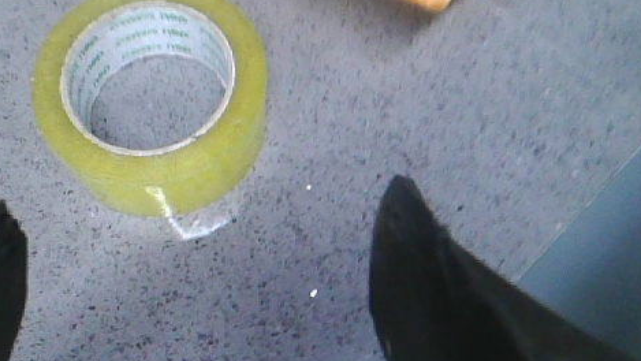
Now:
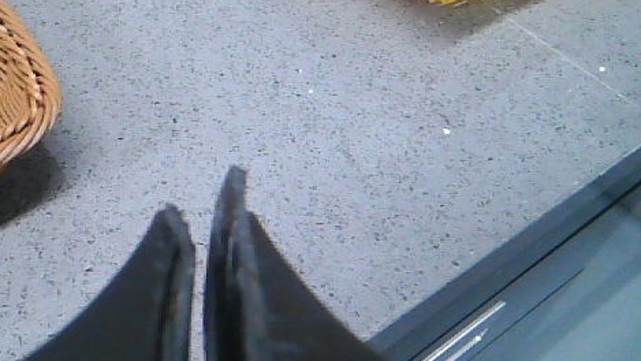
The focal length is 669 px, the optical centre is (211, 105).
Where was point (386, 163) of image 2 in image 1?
[342, 234]
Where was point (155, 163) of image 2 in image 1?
[78, 280]
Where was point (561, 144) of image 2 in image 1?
[540, 173]
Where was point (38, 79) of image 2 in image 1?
out of view
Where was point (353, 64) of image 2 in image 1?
[294, 95]
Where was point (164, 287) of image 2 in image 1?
on the gripper
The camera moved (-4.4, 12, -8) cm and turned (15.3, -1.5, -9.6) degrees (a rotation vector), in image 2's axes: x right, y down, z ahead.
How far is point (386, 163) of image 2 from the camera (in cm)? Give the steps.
In image 1: (342, 234)
Lens distortion: small
Without the rotation = (342, 234) rotated by (-15.3, 1.5, 9.6) degrees = (332, 460)
Shift in y = 460 - 163 = 297 px
Pixels from centre = 460 - 105 = 355 px
Depth = (focal length * move down - pixels from centre * move ahead) / shift = (669 * 12 - 355 * (-8)) / 297 = (8028 - (-2840)) / 297 = 10868 / 297 = 36.6 cm
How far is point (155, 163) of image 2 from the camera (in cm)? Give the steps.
In image 1: (78, 280)
Lens distortion: small
Without the rotation = (78, 280) rotated by (-15.3, 1.5, 9.6) degrees = (36, 461)
Shift in y = 461 - 163 = 298 px
Pixels from centre = 461 - 105 = 356 px
Depth = (focal length * move down - pixels from centre * move ahead) / shift = (669 * 12 - 356 * (-8)) / 298 = (8028 - (-2848)) / 298 = 10876 / 298 = 36.5 cm
